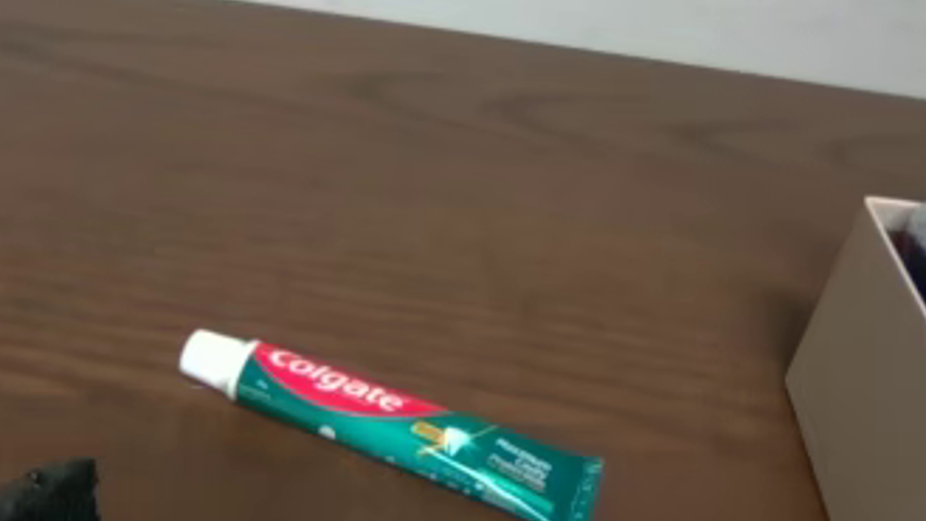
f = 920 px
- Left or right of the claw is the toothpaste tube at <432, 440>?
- Left
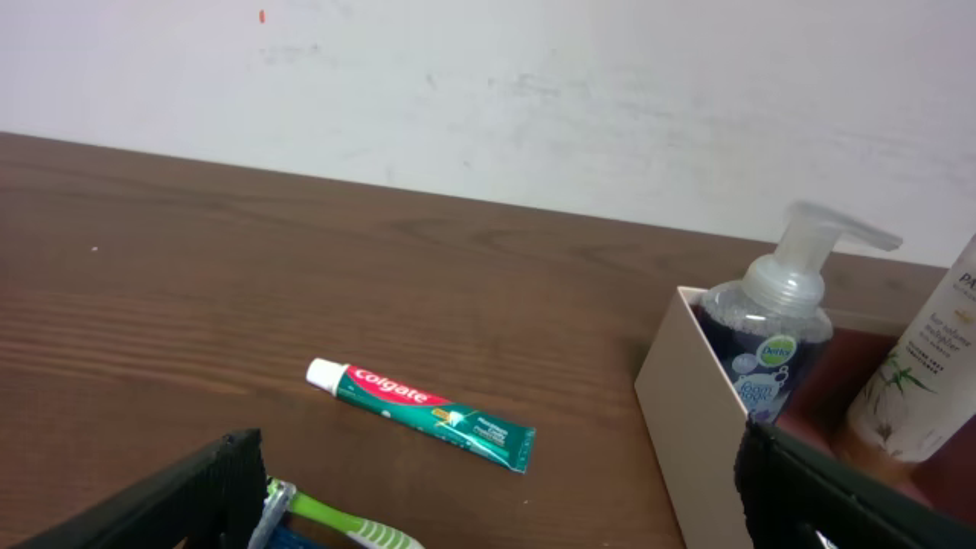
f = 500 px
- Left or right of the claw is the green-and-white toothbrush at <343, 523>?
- Left
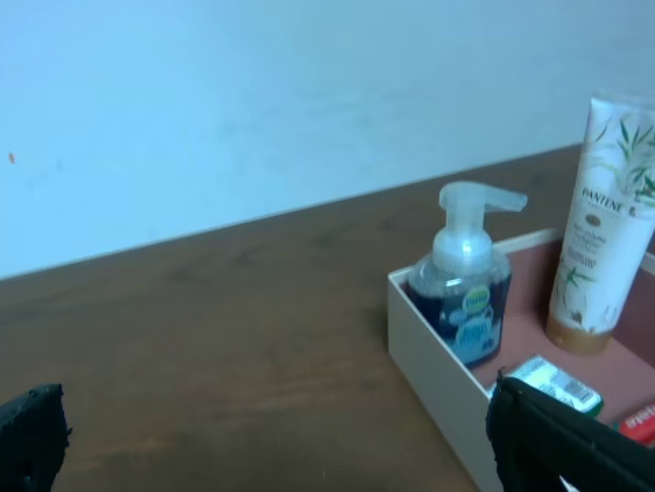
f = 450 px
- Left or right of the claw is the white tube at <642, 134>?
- Right
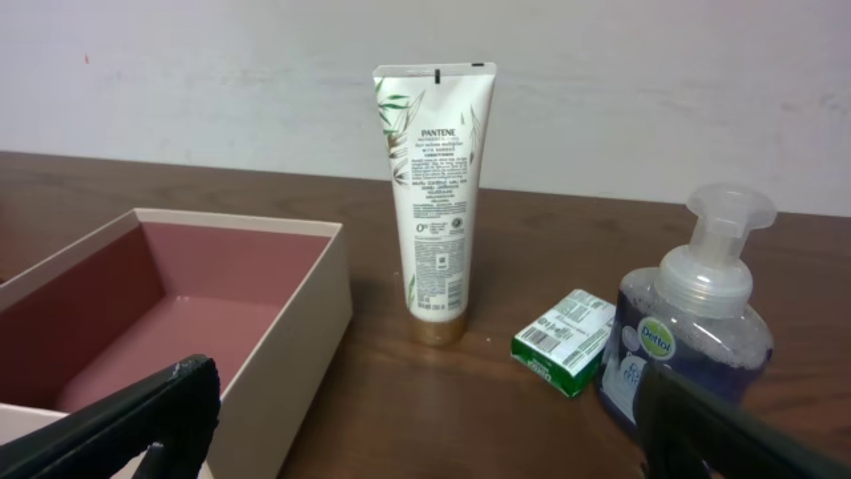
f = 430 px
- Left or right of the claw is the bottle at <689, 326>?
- Right
